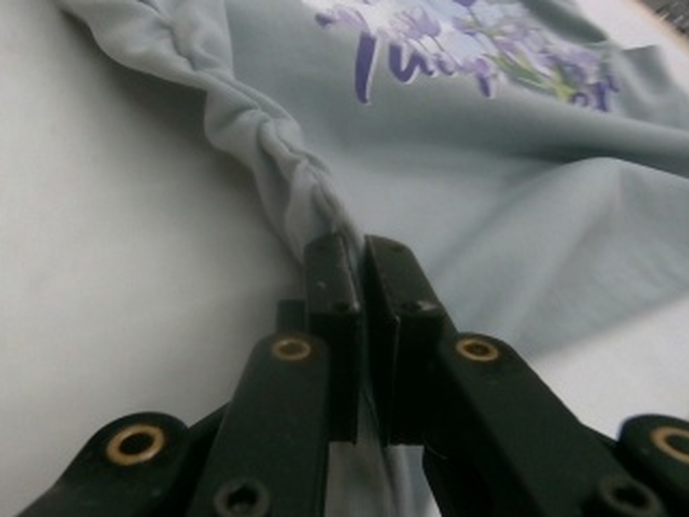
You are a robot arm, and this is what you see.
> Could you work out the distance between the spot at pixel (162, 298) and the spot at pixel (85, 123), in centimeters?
6.4 centimetres.
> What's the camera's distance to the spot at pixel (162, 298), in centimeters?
11.5 centimetres.
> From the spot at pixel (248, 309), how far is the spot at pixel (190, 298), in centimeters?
1.5 centimetres.
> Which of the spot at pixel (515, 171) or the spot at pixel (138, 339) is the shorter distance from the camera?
The spot at pixel (138, 339).
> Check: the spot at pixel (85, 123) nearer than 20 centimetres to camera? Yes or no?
Yes.
